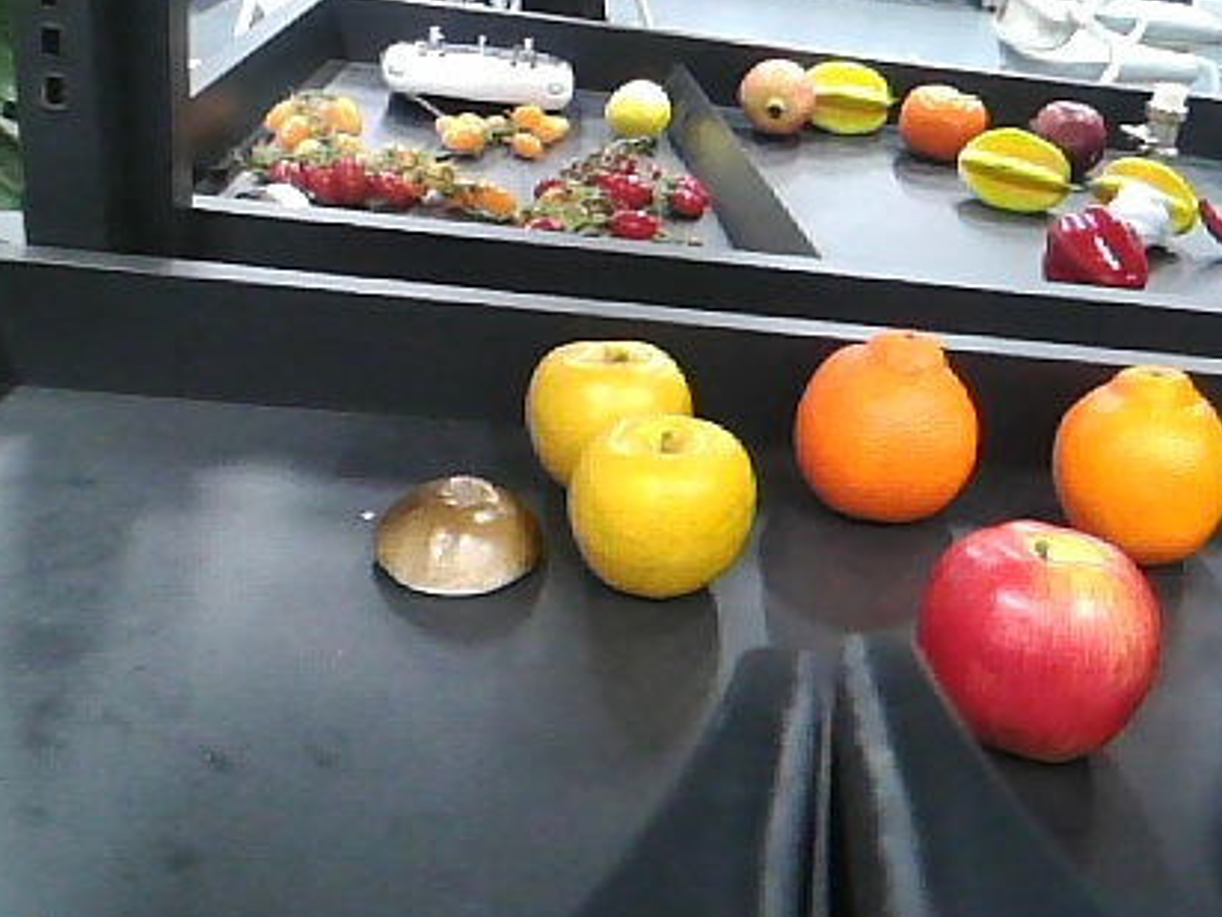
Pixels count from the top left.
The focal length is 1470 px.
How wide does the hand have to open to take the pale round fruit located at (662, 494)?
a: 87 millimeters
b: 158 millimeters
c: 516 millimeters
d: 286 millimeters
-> a
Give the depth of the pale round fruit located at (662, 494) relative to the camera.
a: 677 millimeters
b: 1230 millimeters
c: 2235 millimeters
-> a
